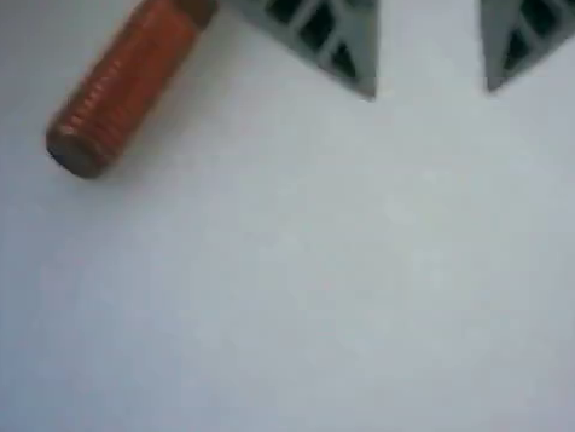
1. Of the bolt at pixel (122, 90) and the spot at pixel (303, 402), which sits deeper in the scene?
the spot at pixel (303, 402)
2. Does the spot at pixel (422, 4) appear closer to the camera than the spot at pixel (283, 236) in this picture? (Y/N)
Y
3. distance from camera to the spot at pixel (395, 315)?
approximately 232 mm
4. Estimate how far from the lens the spot at pixel (555, 332) is.
approximately 251 mm
5. Camera-to-spot at pixel (288, 127) range?
approximately 161 mm
6. So how far away from us is the spot at pixel (505, 182) in this picture?
approximately 192 mm
7. How much is the distance from the bolt at pixel (122, 90) to the spot at pixel (283, 236)?
approximately 86 mm
